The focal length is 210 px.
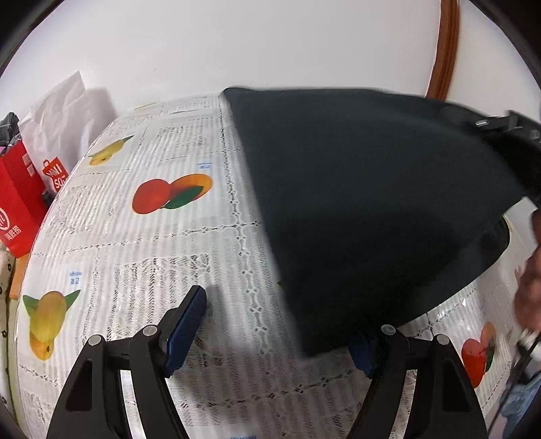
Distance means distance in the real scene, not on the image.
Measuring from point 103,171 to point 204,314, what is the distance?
0.240m

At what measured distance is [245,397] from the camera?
3.43 inches

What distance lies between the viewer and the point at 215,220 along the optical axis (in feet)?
0.536

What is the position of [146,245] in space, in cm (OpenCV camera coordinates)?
(-9.5, 0.9, 14.3)

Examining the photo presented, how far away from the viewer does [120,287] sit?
0.394 ft

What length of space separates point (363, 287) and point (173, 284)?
0.418ft

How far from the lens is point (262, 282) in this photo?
13.3 cm

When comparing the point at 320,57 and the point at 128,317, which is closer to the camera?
the point at 128,317

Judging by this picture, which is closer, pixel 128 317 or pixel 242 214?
pixel 128 317

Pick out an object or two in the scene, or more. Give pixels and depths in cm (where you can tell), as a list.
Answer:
- fruit-print tabletop (142, 243): 14.4 cm
- dark garment (365, 209)

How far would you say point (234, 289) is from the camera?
129 millimetres

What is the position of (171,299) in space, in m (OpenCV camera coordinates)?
(-0.062, 0.042, 0.120)

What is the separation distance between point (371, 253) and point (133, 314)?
6.83 inches

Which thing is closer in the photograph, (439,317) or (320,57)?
(439,317)

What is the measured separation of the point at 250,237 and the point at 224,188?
2.43 inches

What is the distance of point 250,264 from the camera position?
0.462 ft

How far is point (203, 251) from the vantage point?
14.4 cm

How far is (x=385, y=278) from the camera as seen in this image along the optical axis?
132mm
